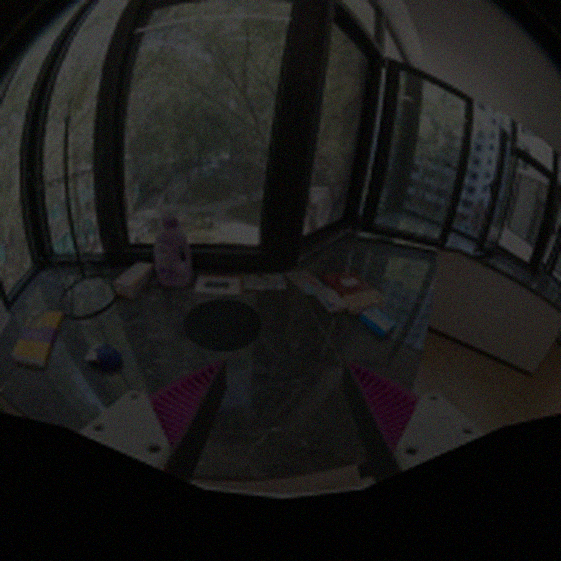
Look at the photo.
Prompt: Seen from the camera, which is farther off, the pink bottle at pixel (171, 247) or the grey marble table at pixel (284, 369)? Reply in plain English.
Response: Of the pink bottle at pixel (171, 247) and the grey marble table at pixel (284, 369), the camera is farther from the pink bottle.

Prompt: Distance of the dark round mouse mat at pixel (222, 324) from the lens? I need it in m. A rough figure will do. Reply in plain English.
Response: From where the picture was taken, the dark round mouse mat at pixel (222, 324) is about 0.68 meters away.

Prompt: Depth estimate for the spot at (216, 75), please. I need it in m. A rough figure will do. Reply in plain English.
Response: The distance between the lens and the spot at (216, 75) is 0.55 meters.

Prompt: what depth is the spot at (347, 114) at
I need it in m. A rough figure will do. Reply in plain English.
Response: Looking through the camera, the spot at (347, 114) is about 0.99 meters away.

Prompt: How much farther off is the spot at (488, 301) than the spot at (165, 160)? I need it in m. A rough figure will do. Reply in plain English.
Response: Measured from the camera, the spot at (488, 301) sits behind the spot at (165, 160) by 0.91 meters.

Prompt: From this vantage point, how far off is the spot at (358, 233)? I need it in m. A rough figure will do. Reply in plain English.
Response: The spot at (358, 233) appears at a camera distance of 1.46 meters.

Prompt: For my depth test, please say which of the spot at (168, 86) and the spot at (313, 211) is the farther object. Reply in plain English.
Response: Of the spot at (168, 86) and the spot at (313, 211), the more remote from the camera is the spot at (313, 211).

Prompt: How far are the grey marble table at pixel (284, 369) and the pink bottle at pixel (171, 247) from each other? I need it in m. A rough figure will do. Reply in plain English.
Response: From the grey marble table at pixel (284, 369) to the pink bottle at pixel (171, 247) it is 0.50 meters.

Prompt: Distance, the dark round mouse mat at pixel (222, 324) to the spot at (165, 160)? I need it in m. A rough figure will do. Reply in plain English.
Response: Measured point to point, the dark round mouse mat at pixel (222, 324) and the spot at (165, 160) are 0.58 meters apart.

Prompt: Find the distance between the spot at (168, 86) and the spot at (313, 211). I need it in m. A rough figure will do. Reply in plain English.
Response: Going straight from the spot at (168, 86) to the spot at (313, 211) covers 0.83 meters.

